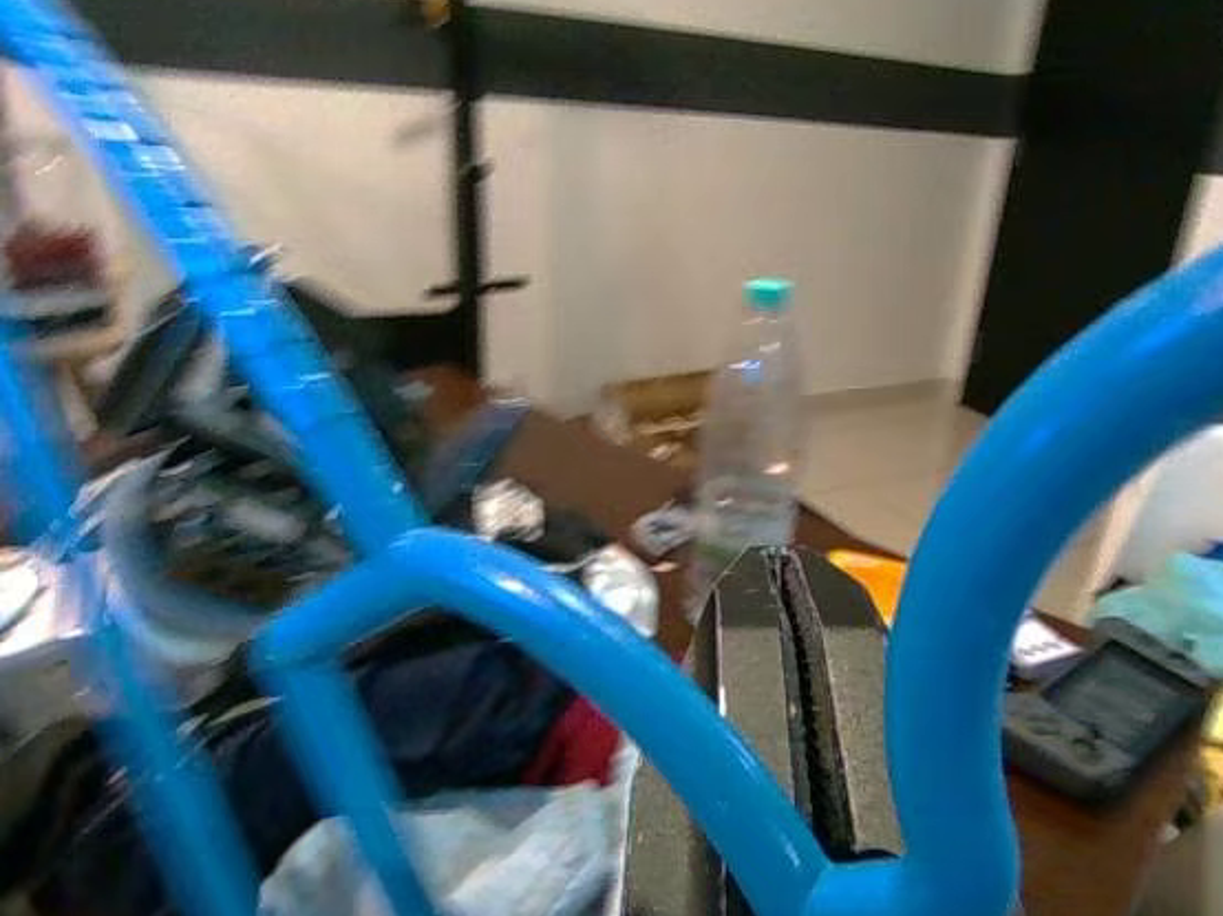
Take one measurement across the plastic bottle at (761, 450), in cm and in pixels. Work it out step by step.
Real size ~ 7.5 cm
Edge pixels: (700, 445), (801, 454)
Apparent size = sqrt((801 - 700)**2 + (454 - 445)**2) = 101 px
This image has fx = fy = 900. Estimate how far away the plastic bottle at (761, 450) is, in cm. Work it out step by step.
Distance = focal length * real size / apparent size = 900 * 7.5 / 101 = 66.8 cm
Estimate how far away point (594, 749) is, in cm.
40.9
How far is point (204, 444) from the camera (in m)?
0.26
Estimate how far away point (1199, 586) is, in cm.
88.5
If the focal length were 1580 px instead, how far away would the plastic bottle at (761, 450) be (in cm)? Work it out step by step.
Distance = focal length * real size / apparent size = 1580 * 7.5 / 101 = 117.3 cm
